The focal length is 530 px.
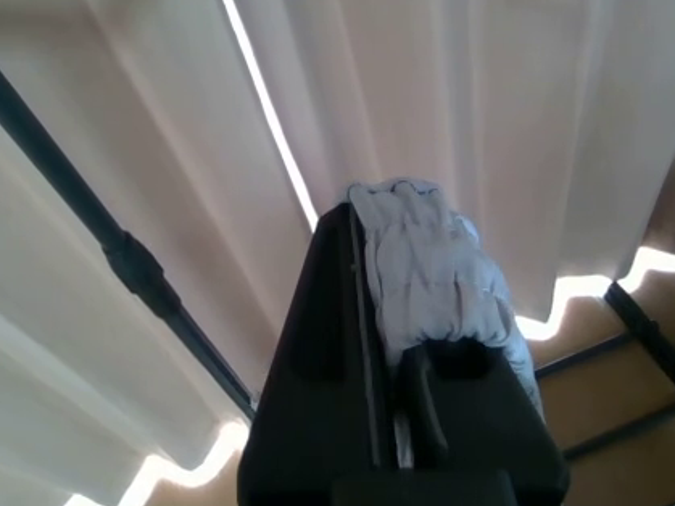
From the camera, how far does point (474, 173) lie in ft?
2.500

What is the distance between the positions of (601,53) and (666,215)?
1.774 feet

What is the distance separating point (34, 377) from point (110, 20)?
590mm

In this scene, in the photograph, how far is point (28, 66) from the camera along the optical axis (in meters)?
0.441

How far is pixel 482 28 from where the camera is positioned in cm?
59.2

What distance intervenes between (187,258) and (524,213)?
1.746 ft

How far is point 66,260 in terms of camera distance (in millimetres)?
634

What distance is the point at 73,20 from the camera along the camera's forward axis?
0.455m

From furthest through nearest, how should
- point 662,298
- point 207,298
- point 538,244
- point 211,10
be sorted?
point 662,298
point 538,244
point 207,298
point 211,10

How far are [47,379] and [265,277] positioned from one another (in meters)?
0.370

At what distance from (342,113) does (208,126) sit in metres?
0.154

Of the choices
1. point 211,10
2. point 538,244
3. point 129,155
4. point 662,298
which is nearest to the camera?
point 211,10

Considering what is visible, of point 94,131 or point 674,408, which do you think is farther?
point 674,408

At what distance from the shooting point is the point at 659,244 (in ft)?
3.684

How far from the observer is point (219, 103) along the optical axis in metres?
0.527

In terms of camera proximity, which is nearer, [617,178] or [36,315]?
[36,315]

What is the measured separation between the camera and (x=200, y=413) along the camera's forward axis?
1.033m

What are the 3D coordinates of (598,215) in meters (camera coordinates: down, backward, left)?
(-0.070, -0.952, -0.470)

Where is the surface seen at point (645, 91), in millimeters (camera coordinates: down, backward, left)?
(-233, -751, -441)

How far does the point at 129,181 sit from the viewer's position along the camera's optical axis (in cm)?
57.4

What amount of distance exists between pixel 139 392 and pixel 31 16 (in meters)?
0.619

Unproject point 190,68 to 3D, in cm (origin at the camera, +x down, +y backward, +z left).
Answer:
(-17.7, -49.4, 14.0)

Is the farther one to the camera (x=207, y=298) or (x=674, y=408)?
(x=674, y=408)
